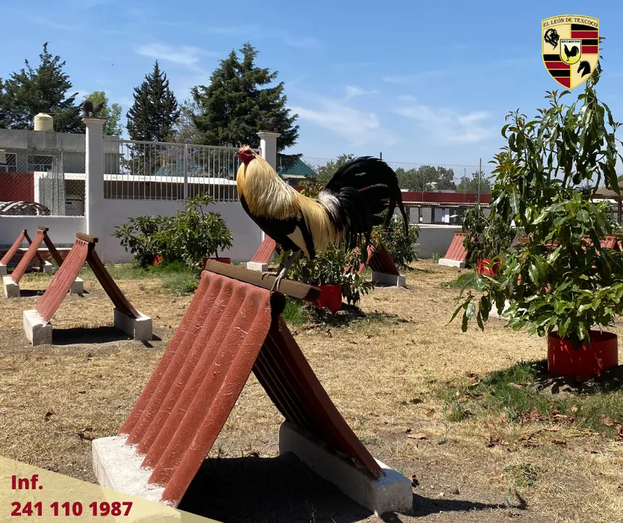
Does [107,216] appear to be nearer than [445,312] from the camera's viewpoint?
No

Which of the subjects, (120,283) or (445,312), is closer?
(445,312)

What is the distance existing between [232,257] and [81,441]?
40.3 ft

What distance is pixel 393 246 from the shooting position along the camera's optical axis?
15062 millimetres

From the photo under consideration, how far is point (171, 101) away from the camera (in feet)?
205

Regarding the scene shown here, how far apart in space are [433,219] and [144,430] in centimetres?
2057

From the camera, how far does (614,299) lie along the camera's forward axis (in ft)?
15.4

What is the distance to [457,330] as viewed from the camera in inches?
331

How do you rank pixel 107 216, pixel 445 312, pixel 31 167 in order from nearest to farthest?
pixel 445 312 < pixel 107 216 < pixel 31 167

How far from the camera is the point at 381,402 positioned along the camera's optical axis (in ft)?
17.6

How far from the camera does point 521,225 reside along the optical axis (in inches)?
219

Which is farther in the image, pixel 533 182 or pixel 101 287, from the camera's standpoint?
pixel 101 287

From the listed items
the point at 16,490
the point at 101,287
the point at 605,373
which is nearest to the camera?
the point at 16,490

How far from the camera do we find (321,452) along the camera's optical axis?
12.3ft

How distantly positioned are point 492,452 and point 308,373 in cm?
182

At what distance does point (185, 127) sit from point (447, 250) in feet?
143

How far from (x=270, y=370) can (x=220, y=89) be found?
4087 cm

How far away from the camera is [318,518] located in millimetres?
3258

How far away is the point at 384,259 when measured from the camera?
41.0 ft

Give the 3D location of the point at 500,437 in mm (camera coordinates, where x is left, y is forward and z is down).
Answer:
(-1416, 4512, 1312)

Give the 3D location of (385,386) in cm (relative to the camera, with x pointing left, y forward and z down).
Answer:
(-72, 584, 121)

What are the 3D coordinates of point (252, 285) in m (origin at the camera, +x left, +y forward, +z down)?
(0.32, 3.32, 0.13)

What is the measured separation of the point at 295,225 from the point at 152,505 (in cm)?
216
